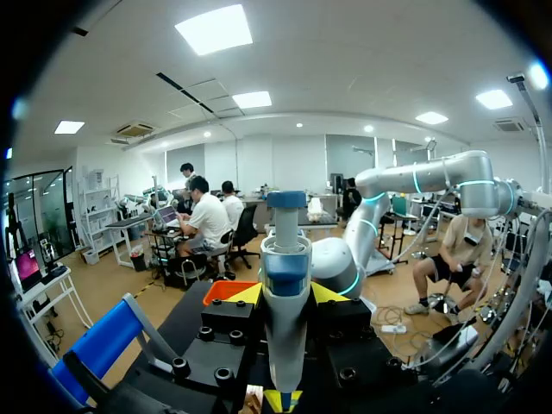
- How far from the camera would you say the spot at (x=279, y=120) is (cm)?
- roughly 368.9 centimeters
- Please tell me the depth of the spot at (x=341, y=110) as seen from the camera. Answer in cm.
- roughly 326.8 centimeters
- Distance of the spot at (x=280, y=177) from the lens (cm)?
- roughly 516.6 centimeters
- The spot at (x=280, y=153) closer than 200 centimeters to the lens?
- no
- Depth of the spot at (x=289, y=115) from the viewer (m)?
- roughly 3.394 meters
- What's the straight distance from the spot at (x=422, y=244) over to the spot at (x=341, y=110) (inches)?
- roughly 122.7 inches
